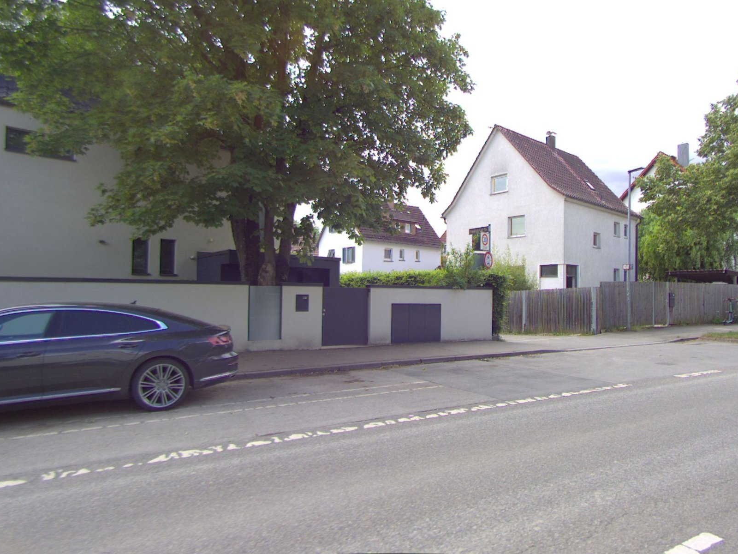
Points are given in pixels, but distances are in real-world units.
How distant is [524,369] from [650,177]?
14513mm

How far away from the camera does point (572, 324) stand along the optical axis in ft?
59.0

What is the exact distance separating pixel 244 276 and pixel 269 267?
90 cm

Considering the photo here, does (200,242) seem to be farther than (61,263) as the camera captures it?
Yes

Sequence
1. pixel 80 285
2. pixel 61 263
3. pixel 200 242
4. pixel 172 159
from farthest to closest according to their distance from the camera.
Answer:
pixel 200 242 > pixel 61 263 > pixel 80 285 > pixel 172 159

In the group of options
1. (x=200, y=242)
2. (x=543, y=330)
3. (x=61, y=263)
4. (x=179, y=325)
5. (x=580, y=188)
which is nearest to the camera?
(x=179, y=325)

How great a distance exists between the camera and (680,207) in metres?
17.1

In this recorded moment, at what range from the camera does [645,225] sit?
94.8 ft

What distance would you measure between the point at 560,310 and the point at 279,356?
1306 centimetres

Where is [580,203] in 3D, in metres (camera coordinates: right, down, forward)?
(11.56, -3.82, 24.11)

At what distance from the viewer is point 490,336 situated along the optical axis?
14.4m

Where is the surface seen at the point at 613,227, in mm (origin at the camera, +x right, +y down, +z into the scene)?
(14899, -2876, 26782)

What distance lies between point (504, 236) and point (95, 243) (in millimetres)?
19742

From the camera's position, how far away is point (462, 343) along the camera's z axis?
1209 cm

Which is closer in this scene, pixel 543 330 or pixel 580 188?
pixel 543 330

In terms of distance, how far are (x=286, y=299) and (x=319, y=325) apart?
111cm

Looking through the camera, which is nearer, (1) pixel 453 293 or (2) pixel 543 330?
(1) pixel 453 293

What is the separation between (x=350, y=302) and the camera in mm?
12366

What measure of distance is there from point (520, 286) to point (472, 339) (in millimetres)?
8012

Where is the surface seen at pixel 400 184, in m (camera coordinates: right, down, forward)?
(0.91, -2.50, 12.74)

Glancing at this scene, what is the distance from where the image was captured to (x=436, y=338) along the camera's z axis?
13.2 meters

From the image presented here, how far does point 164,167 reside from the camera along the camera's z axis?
7.92 meters

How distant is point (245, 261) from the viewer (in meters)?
11.9
